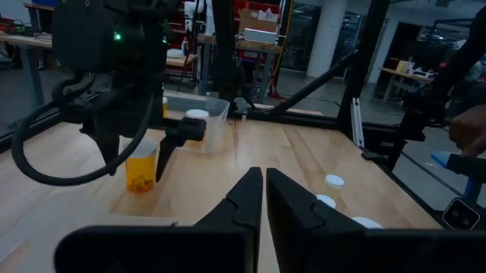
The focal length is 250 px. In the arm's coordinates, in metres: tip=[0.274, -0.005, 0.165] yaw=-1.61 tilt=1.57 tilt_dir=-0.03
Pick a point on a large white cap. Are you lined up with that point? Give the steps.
Large white cap: pixel (335, 181)
Going straight down, the gripper lands: below the picture
Gap right in the picture ≈ 0.136 m
Gap up in the picture ≈ 0.222 m
Picture right, in the arm's axes = (cos(yaw), sin(yaw)) = (cos(-1.61), sin(-1.61)) = (-0.039, -0.999)
Picture up, in the arm's axes = (-sin(yaw), cos(yaw)) = (0.999, -0.039)
Move = gap right × picture right + gap up × picture up = 0.136 × (-0.039, -0.999) + 0.222 × (0.999, -0.039) = (0.216, -0.145) m
Goal = tip + move = (0.274, -0.005) + (0.216, -0.145) = (0.490, -0.150) m
Distance to move = √(0.216² + (-0.145)²) = 0.260 m
Lined up (within 0.02 m)? 0.260 ≥ 0.02, so no
